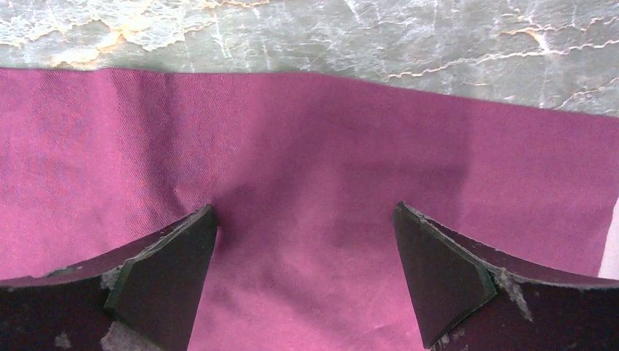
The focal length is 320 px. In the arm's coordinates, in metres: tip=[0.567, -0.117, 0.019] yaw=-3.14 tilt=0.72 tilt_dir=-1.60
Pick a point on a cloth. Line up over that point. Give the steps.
Cloth: at (304, 149)
Spot straight below the gripper: (304, 209)
Error right in the picture ≈ 0.000 m
Error up in the picture ≈ 0.029 m
Picture right, in the arm's axes = (cos(yaw), sin(yaw)) = (cos(-3.14), sin(-3.14)) = (-1.000, -0.002)
Picture up, in the arm's axes = (-sin(yaw), cos(yaw)) = (0.002, -1.000)
Move = error right × picture right + error up × picture up = 0.000 × (-1.000, -0.002) + 0.029 × (0.002, -1.000) = (0.000, -0.029) m
Goal = tip + move = (0.567, -0.117) + (0.000, -0.029) = (0.567, -0.146) m
Length of the move = √(0.000² + (-0.029)²) = 0.029 m
Lined up before the move (within 0.02 m)? 0.029 ≥ 0.02, so no
